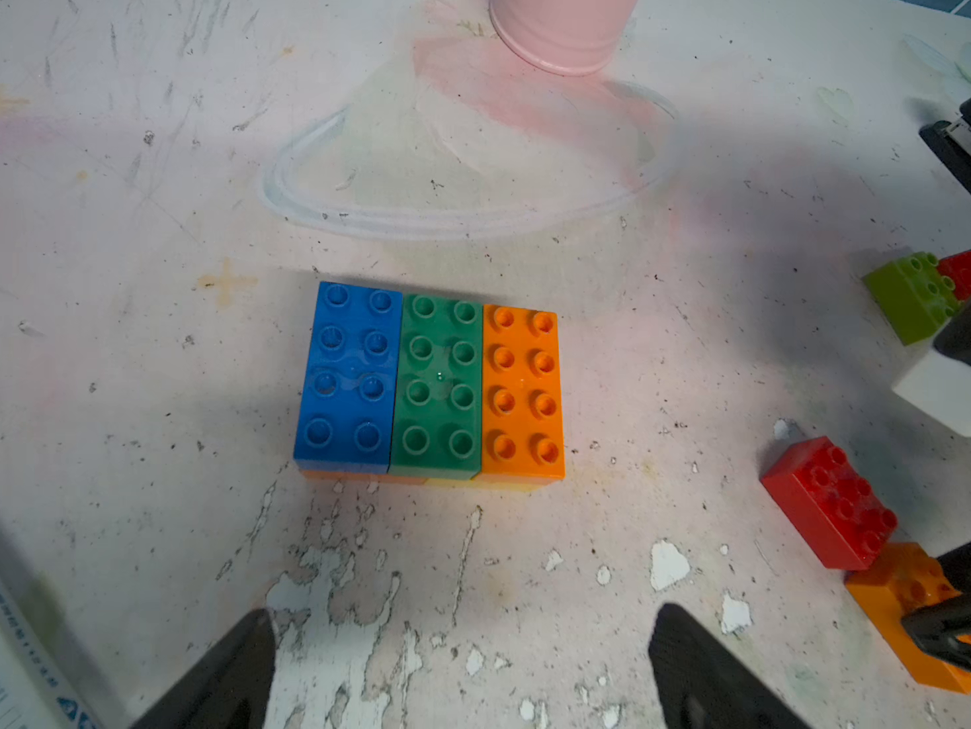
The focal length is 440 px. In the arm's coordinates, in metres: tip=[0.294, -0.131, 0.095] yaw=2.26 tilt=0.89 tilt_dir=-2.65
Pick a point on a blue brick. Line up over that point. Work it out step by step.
Blue brick: pixel (347, 375)
Spot straight below the gripper: (411, 587)
Offset right in the picture ≈ -0.031 m
Offset up in the picture ≈ 0.067 m
Picture right, in the arm's axes = (cos(yaw), sin(yaw)) = (cos(2.26), sin(2.26)) = (-0.636, 0.772)
Picture up, in the arm's axes = (-sin(yaw), cos(yaw)) = (-0.772, -0.636)
Move = offset right · picture right + offset up · picture up = -0.031 · (-0.636, 0.772) + 0.067 · (-0.772, -0.636) = (-0.032, -0.067) m
Goal = tip + move = (0.294, -0.131) + (-0.032, -0.067) = (0.262, -0.198) m
Length of the move = √((-0.032)² + (-0.067)²) = 0.074 m
Already lined up (within 0.02 m)? 0.074 ≥ 0.02, so no
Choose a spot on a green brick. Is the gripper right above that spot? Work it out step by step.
Green brick: pixel (438, 381)
Spot straight below the gripper: (411, 587)
Offset right in the picture ≈ 0.002 m
Offset up in the picture ≈ 0.067 m
Picture right, in the arm's axes = (cos(yaw), sin(yaw)) = (cos(2.26), sin(2.26)) = (-0.636, 0.772)
Picture up, in the arm's axes = (-sin(yaw), cos(yaw)) = (-0.772, -0.636)
Move = offset right · picture right + offset up · picture up = 0.002 · (-0.636, 0.772) + 0.067 · (-0.772, -0.636) = (-0.053, -0.041) m
Goal = tip + move = (0.294, -0.131) + (-0.053, -0.041) = (0.241, -0.172) m
Length of the move = √((-0.053)² + (-0.041)²) = 0.067 m
Lined up (within 0.02 m)? 0.067 ≥ 0.02, so no
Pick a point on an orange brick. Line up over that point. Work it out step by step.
Orange brick: pixel (523, 391)
Spot straight below the gripper: (411, 587)
Offset right in the picture ≈ 0.035 m
Offset up in the picture ≈ 0.064 m
Picture right, in the arm's axes = (cos(yaw), sin(yaw)) = (cos(2.26), sin(2.26)) = (-0.636, 0.772)
Picture up, in the arm's axes = (-sin(yaw), cos(yaw)) = (-0.772, -0.636)
Move = offset right · picture right + offset up · picture up = 0.035 · (-0.636, 0.772) + 0.064 · (-0.772, -0.636) = (-0.072, -0.014) m
Goal = tip + move = (0.294, -0.131) + (-0.072, -0.014) = (0.222, -0.145) m
Length of the move = √((-0.072)² + (-0.014)²) = 0.073 m
Already lined up (within 0.02 m)? 0.073 ≥ 0.02, so no
